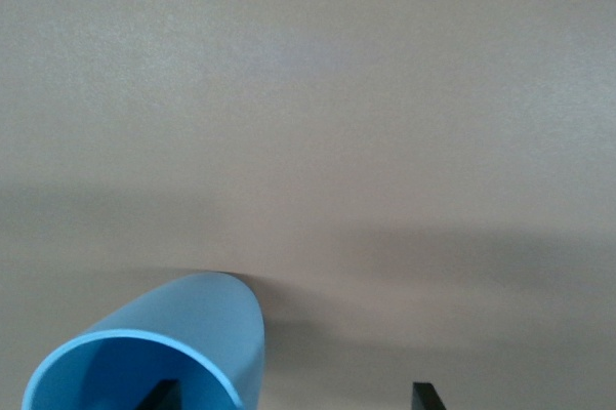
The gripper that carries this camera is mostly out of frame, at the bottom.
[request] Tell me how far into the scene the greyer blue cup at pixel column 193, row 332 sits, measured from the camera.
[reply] 5.6 inches
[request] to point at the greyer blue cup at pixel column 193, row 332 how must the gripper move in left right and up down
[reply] 1.5 inches to the left and 1.2 inches up
